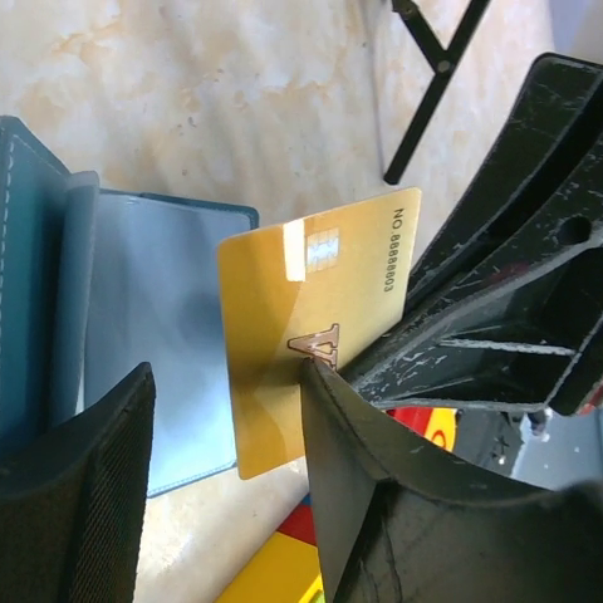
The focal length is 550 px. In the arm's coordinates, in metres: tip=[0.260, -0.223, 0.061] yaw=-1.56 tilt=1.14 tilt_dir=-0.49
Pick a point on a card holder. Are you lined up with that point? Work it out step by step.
Card holder: pixel (64, 304)
Spot straight below the gripper: (231, 372)
Error right in the picture ~ -0.045 m
Error up in the picture ~ 0.017 m
Picture right, in the arm's axes = (cos(yaw), sin(yaw)) = (cos(-1.56), sin(-1.56)) = (0.011, -1.000)
Picture up, in the arm's axes = (-sin(yaw), cos(yaw)) = (1.000, 0.011)
Move = error right * picture right + error up * picture up = -0.045 * (0.011, -1.000) + 0.017 * (1.000, 0.011) = (0.017, 0.045) m
Goal = tip + move = (0.260, -0.223) + (0.017, 0.045) = (0.277, -0.178) m
Distance to move = sqrt(0.017**2 + 0.045**2) = 0.048 m
Lined up (within 0.02 m)? 0.048 >= 0.02, so no
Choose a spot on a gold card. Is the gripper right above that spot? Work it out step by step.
Gold card: pixel (313, 270)
Spot straight below the gripper: (231, 372)
Error right in the picture ~ -0.002 m
Error up in the picture ~ 0.026 m
Picture right, in the arm's axes = (cos(yaw), sin(yaw)) = (cos(-1.56), sin(-1.56)) = (0.011, -1.000)
Picture up, in the arm's axes = (-sin(yaw), cos(yaw)) = (1.000, 0.011)
Move = error right * picture right + error up * picture up = -0.002 * (0.011, -1.000) + 0.026 * (1.000, 0.011) = (0.026, 0.002) m
Goal = tip + move = (0.260, -0.223) + (0.026, 0.002) = (0.286, -0.221) m
Distance to move = sqrt(0.026**2 + 0.002**2) = 0.026 m
Lined up (within 0.02 m)? 0.026 >= 0.02, so no
